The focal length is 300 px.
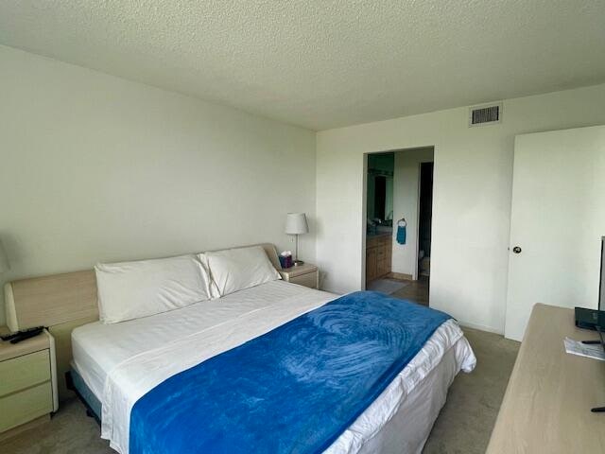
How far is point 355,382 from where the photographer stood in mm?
1388

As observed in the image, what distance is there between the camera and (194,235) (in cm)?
312

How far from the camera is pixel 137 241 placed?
106 inches

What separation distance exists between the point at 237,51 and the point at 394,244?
14.9 ft

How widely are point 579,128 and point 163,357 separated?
12.3 ft

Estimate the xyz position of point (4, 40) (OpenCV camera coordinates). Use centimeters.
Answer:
(-192, -120, 195)

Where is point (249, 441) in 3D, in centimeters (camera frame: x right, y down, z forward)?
(-19, 76, 108)

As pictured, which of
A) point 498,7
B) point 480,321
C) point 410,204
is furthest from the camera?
point 410,204

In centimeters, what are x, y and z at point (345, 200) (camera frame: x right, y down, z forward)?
(62, -39, 438)

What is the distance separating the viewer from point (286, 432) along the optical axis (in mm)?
1110

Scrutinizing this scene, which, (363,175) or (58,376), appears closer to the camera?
(58,376)

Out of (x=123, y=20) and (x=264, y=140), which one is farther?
(x=264, y=140)

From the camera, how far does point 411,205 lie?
5.39 metres

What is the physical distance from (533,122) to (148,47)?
136 inches

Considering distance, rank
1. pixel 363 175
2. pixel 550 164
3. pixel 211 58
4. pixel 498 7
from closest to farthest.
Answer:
pixel 498 7, pixel 211 58, pixel 550 164, pixel 363 175

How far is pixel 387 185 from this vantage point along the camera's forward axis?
20.5 feet

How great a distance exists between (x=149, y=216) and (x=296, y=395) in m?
2.18

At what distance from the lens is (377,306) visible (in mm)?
2332

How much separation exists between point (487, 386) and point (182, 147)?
3366 mm

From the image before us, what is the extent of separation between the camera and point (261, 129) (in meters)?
3.75

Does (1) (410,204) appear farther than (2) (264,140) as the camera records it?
Yes

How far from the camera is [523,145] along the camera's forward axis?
291cm

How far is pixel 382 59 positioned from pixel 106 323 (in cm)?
276
